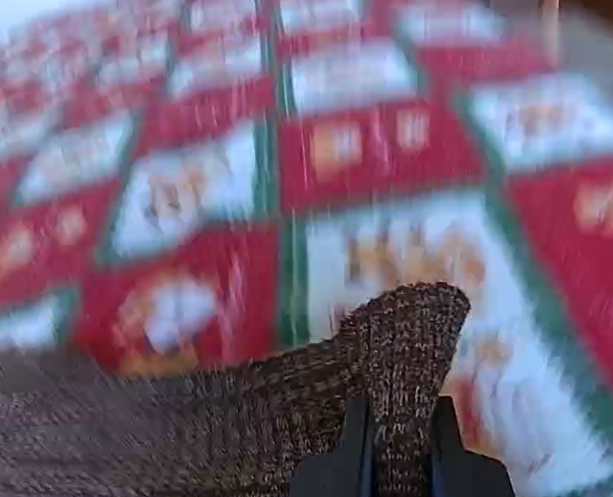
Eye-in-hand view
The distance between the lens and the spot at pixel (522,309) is 0.164 m.
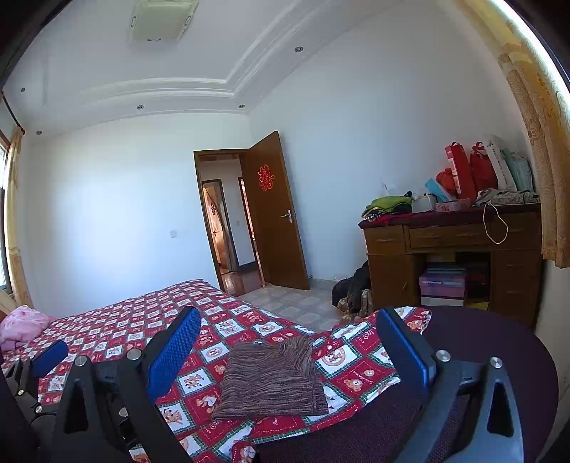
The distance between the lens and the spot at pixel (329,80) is 1.745 m.
